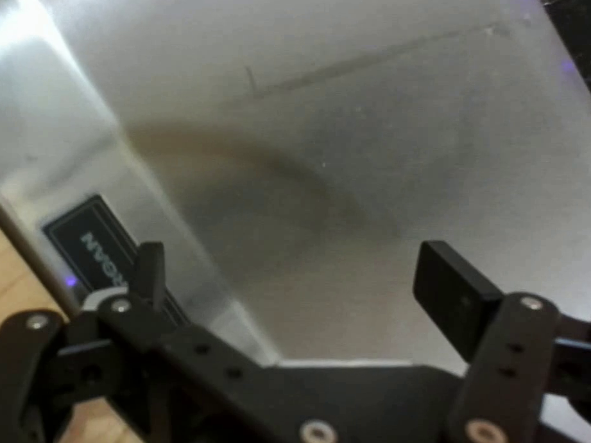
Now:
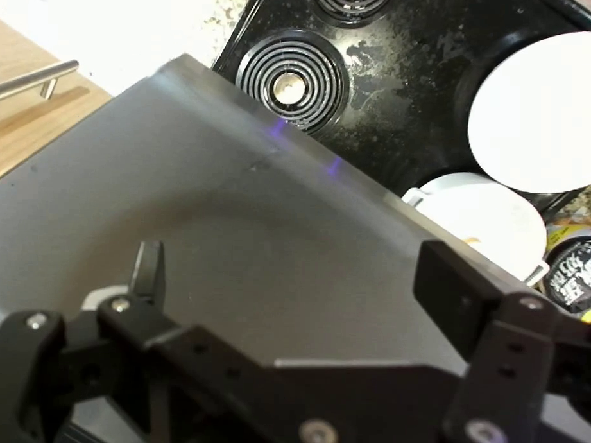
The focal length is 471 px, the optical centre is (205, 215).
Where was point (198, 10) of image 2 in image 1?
out of view
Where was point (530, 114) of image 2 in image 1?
out of view
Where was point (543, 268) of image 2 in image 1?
hidden
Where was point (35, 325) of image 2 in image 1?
on the gripper
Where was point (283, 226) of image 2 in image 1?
[483, 122]
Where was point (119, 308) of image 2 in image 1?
on the gripper
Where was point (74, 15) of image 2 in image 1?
out of view
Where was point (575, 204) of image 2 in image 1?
out of view
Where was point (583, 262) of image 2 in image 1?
out of view
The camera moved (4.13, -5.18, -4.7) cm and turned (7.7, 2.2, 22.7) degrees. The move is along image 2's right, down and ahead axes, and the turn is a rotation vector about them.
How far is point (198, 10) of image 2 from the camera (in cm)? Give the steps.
Same point in image 1: out of view, so can't triangulate
Depth by eye ≈ 100.8 cm
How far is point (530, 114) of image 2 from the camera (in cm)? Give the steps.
Same point in image 1: out of view, so can't triangulate
Depth by eye ≈ 88.6 cm
